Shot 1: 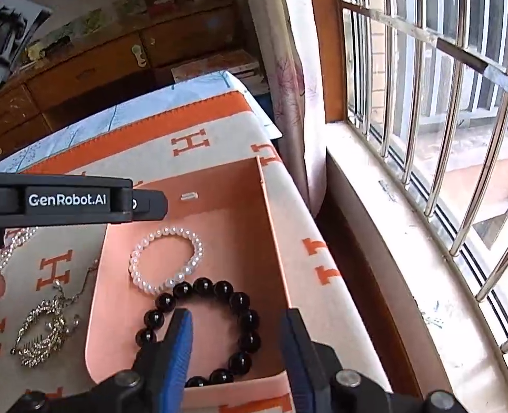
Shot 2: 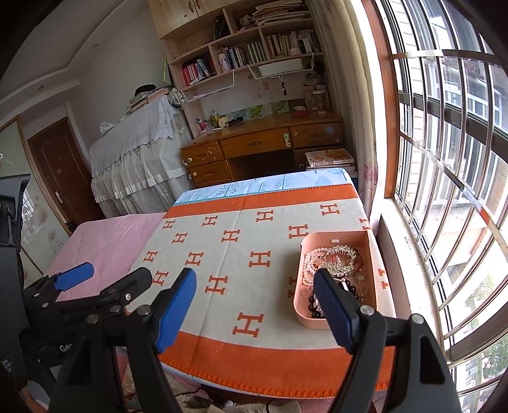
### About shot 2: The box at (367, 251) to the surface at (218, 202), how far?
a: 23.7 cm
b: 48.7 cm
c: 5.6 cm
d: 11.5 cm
b

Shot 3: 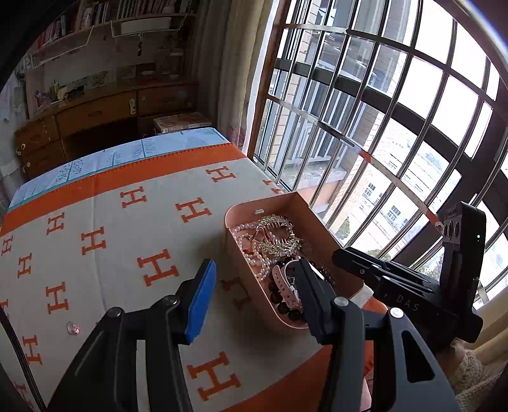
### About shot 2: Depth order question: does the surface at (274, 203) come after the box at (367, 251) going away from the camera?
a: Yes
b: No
a

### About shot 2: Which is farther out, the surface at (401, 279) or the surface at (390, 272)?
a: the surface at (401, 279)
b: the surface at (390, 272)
b

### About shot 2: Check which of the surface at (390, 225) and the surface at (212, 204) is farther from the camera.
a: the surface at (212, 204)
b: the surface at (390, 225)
b

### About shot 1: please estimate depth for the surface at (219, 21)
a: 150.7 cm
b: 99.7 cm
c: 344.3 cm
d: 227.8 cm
b

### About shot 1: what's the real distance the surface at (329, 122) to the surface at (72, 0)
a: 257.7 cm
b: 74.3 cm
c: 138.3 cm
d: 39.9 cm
c

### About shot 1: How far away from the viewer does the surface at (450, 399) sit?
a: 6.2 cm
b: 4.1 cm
a

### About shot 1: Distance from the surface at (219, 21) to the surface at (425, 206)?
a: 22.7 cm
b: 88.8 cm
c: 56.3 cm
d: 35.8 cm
b

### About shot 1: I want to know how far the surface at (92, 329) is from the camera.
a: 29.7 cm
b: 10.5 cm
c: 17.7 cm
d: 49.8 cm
c

